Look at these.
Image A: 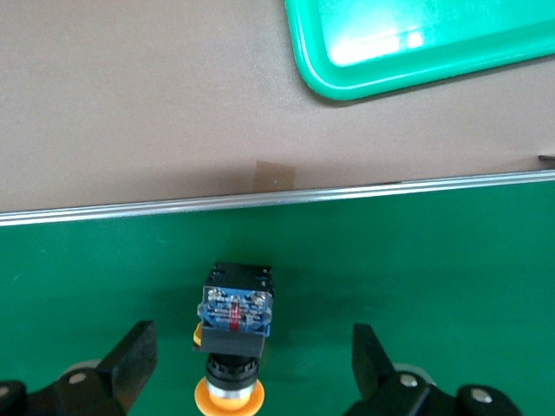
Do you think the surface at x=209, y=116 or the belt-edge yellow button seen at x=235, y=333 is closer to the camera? The belt-edge yellow button seen at x=235, y=333.
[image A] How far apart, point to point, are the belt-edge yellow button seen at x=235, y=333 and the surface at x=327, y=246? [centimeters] 6.5 centimeters.
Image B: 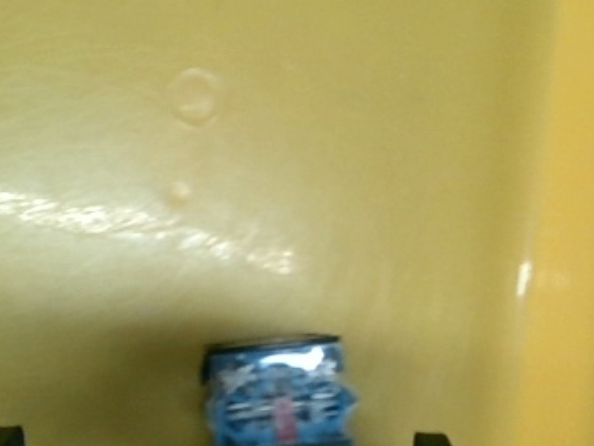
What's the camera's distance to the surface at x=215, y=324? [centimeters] 18.5 centimeters.
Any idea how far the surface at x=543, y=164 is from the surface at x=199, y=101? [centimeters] 10.8 centimeters.
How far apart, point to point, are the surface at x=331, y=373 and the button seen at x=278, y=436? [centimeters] 2.0 centimeters.
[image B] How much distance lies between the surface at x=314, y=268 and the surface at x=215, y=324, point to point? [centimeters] 3.3 centimeters.
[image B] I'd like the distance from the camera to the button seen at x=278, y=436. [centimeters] 16.3 centimeters.
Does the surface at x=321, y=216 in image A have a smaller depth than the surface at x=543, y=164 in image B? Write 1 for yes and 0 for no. 1
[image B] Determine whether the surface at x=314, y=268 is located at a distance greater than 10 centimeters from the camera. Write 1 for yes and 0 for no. 1
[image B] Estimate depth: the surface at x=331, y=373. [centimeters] 16.7 centimeters.
